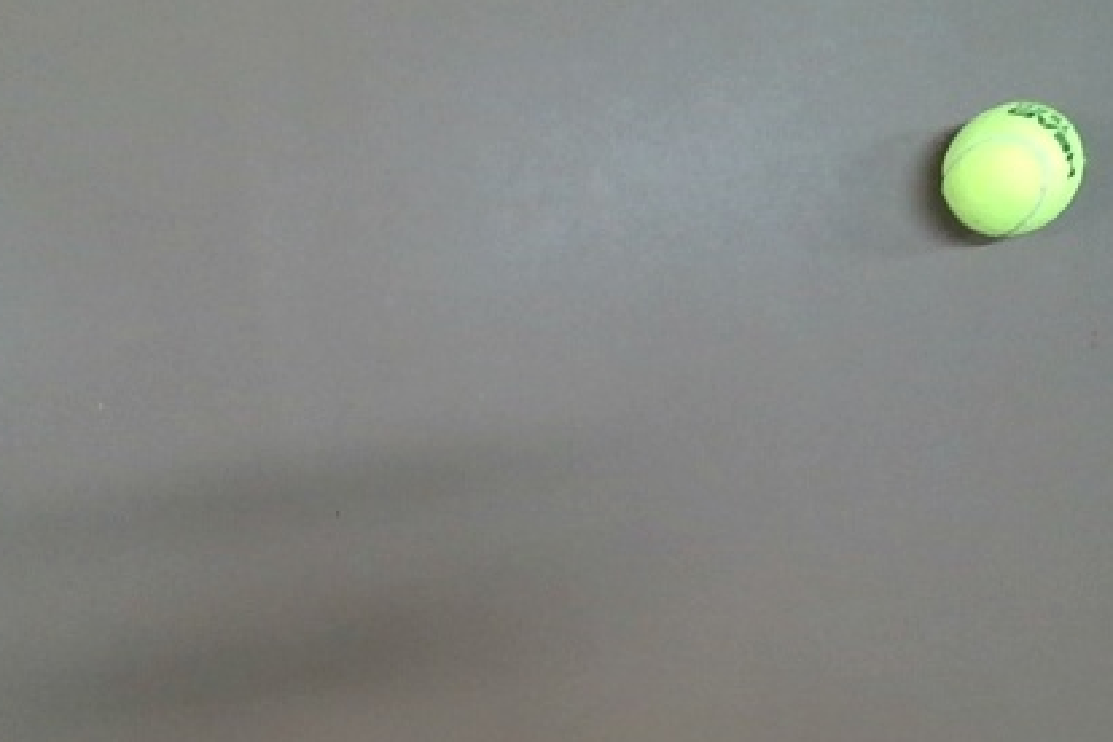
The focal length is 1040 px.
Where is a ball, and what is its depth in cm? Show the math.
Pixel: (1017, 159)
Edges: (1013, 103), (1013, 235)
Size in pixels = 235 - 103 = 132 px
True size ~ 6.4 cm
Depth = focal length * true size / size in pixels = 1040 * 6.4 / 132 = 50.4 cm
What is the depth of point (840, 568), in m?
0.62
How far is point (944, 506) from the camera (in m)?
0.61
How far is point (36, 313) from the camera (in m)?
0.60
